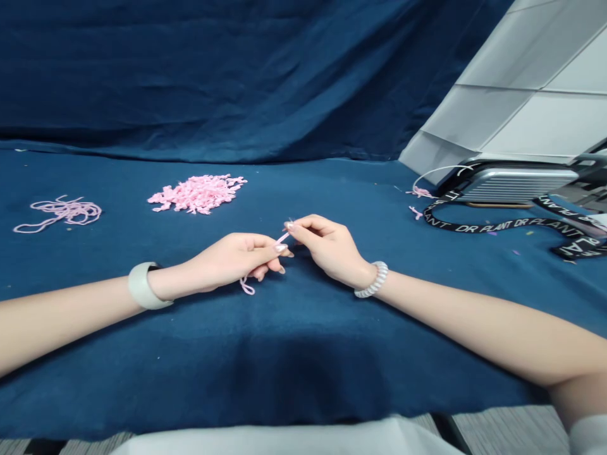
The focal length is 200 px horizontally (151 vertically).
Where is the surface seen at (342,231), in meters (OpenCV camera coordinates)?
(0.045, 0.007, 0.249)

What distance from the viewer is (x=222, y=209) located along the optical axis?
36.1cm

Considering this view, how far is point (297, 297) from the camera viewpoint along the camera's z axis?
0.24 meters

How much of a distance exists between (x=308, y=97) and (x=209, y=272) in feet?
1.78

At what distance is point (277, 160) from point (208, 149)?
19.7 cm

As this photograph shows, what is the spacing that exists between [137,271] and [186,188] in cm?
26.8

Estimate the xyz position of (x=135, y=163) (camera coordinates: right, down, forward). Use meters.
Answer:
(-0.455, -0.230, 0.484)

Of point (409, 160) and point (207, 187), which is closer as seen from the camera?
point (207, 187)

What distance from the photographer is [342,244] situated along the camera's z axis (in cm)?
24.0

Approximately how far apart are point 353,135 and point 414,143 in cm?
19.3

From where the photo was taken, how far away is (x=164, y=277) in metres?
0.17

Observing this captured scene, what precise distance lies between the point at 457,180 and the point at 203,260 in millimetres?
531

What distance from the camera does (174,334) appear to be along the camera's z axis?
0.610ft

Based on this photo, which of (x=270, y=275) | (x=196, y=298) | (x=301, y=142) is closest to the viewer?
(x=196, y=298)

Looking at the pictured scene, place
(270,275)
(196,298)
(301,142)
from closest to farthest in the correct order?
(196,298) < (270,275) < (301,142)

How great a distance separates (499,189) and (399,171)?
0.25m

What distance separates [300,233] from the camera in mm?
239

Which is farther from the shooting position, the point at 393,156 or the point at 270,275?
the point at 393,156

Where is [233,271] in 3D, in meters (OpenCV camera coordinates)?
(-0.070, 0.058, 0.189)

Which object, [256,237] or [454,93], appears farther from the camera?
[454,93]

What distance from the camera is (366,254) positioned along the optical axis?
12.97 inches

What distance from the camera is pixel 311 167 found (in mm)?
603

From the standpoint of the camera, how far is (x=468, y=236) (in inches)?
16.24
